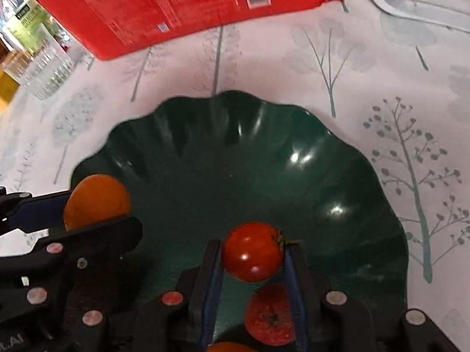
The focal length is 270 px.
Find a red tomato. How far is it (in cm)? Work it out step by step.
Pixel: (253, 250)
Edge pixels: (252, 221), (252, 282)
Size in the image = 282 - 221 = 61 px
True size ≈ 2.7 cm
Distance = focal length · true size / size in the image = 270 · 2.7 / 61 = 12.0 cm
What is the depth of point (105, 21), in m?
0.205
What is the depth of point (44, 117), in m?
0.263
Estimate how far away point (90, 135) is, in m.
0.225
